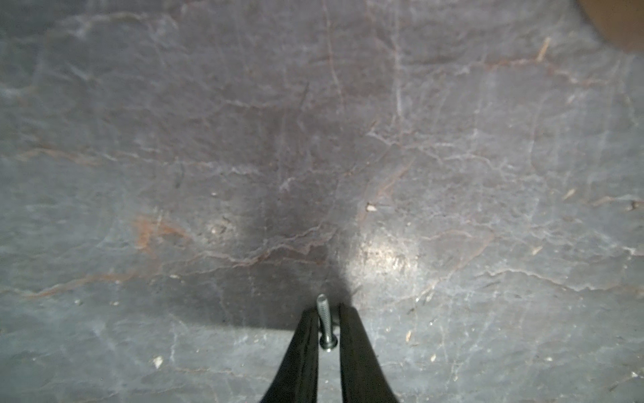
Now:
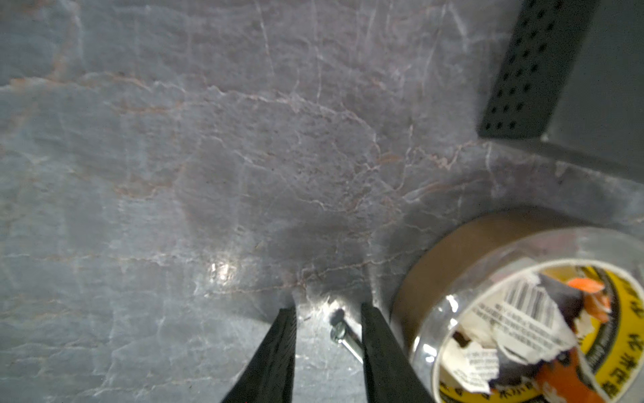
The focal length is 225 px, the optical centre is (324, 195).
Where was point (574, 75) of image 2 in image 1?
out of view
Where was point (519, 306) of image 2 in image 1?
out of view
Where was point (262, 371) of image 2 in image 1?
on the gripper
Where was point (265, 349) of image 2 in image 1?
on the gripper
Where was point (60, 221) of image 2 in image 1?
out of view
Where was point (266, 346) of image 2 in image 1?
on the gripper
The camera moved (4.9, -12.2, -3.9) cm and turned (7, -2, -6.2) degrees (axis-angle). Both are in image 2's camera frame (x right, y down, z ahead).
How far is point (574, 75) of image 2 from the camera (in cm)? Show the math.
Same point in image 1: out of view, so can't triangulate
Depth: about 5.5 cm
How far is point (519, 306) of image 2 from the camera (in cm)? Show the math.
Same point in image 1: out of view, so can't triangulate
Depth: about 8.8 cm
